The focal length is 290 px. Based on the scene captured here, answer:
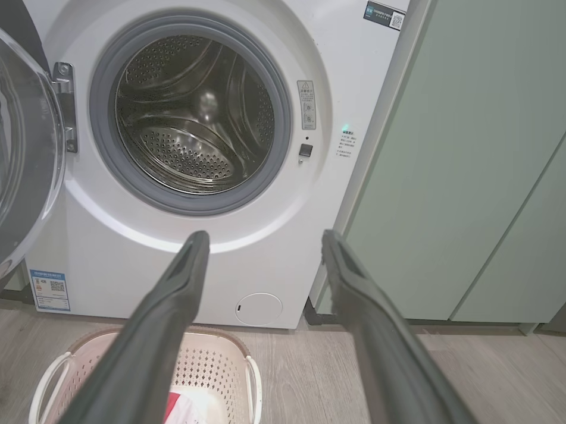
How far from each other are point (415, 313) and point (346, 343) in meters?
0.208

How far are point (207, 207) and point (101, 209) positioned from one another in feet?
0.648

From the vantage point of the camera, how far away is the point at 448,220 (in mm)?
679

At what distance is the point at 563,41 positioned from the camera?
53.0 cm

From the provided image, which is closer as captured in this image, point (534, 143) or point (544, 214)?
point (534, 143)

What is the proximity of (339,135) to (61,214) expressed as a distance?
52.9 cm

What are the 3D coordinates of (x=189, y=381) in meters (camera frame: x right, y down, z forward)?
(-0.185, 0.335, 0.577)

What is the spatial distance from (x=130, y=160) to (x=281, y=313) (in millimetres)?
487

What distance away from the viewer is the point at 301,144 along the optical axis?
0.540 metres

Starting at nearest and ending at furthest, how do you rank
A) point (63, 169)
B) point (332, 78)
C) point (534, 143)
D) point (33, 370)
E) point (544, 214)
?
point (63, 169)
point (332, 78)
point (33, 370)
point (534, 143)
point (544, 214)

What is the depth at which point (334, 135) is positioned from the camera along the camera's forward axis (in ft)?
1.711

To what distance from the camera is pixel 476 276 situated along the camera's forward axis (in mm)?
798

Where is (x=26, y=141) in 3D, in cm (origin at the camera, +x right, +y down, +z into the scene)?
(-30.3, -8.3, 32.8)

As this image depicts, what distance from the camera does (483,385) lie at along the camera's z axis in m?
0.788

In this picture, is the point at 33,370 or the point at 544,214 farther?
the point at 544,214

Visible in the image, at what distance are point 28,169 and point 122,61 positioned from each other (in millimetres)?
216

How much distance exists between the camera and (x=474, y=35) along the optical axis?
490 millimetres

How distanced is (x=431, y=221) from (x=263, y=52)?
504 mm

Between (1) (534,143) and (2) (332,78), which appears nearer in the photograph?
(2) (332,78)

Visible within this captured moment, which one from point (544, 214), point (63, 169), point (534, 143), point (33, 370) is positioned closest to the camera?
point (63, 169)

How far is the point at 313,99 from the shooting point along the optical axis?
503 millimetres

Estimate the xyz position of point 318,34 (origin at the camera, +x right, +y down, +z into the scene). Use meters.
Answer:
(0.055, -0.273, 0.440)

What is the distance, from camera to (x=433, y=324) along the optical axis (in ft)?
3.145
